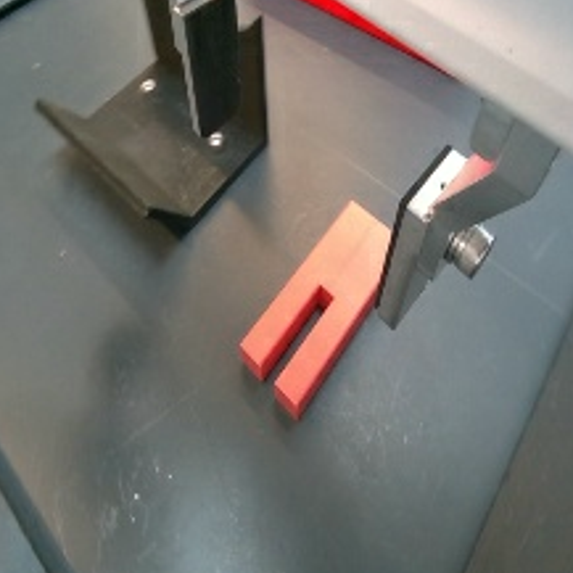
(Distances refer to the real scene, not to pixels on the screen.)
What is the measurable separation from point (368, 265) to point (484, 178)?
0.479ft

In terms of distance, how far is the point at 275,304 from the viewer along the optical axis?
0.747 ft

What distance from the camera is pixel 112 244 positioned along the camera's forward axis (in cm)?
26.7

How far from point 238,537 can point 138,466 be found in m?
0.058

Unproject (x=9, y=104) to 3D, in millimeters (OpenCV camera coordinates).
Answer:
(-229, -113, 330)

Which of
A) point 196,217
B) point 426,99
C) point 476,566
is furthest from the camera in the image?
point 426,99

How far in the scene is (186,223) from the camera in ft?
0.890

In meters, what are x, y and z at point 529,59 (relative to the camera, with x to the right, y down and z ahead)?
(0.037, -0.026, 0.062)

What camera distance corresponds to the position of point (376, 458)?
8.17 inches

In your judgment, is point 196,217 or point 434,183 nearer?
point 434,183

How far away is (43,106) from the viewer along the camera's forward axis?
10.64 inches

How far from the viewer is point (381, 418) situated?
0.216 meters

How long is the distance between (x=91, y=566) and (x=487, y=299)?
0.768 feet

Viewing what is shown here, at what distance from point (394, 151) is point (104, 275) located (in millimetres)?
209

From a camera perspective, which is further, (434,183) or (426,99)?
(426,99)

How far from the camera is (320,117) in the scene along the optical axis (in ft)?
1.031

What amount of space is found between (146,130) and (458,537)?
0.275 m

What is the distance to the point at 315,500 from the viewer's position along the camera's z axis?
200 millimetres

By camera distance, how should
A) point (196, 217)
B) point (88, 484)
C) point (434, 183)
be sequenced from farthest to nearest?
point (196, 217), point (88, 484), point (434, 183)

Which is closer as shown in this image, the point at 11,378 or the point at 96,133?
the point at 11,378

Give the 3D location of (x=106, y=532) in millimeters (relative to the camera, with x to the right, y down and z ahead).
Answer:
(-86, 88, 195)

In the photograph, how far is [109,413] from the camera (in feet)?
0.719
